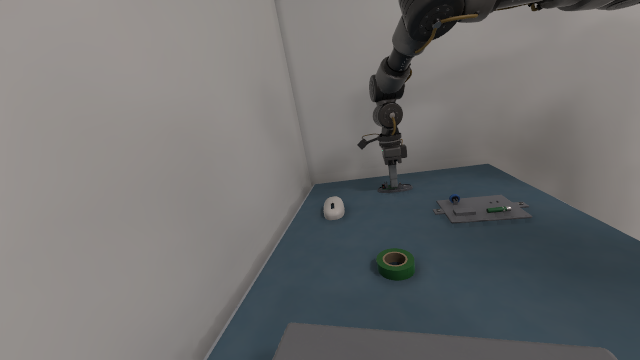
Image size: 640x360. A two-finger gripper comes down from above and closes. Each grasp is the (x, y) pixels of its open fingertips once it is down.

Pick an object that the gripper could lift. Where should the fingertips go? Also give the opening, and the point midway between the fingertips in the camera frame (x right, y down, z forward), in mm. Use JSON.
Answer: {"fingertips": [[371, 266], [421, 266]], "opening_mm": 83, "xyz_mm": [130, 148, 412]}

